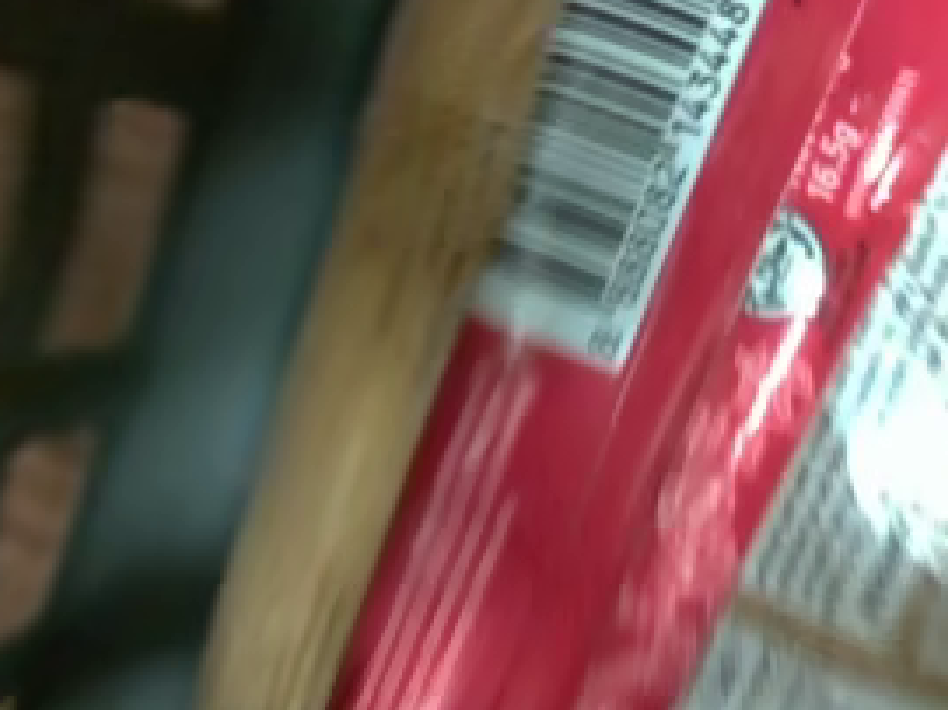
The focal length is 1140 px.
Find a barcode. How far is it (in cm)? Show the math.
Pixel: (652, 29)
Endpoints: (537, 113), (694, 170)
Size in pixels = sqrt((694 - 537)^2 + (170 - 113)^2) = 167 px
Physical size ≈ 1.4 cm
Distance = focal length * physical size / size in pixels = 1140 * 1.4 / 167 = 9.6 cm
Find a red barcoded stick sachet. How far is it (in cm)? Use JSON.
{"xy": [715, 78], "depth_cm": 9.0}
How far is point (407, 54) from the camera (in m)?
0.107
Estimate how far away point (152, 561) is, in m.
0.140
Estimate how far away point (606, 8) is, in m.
0.092
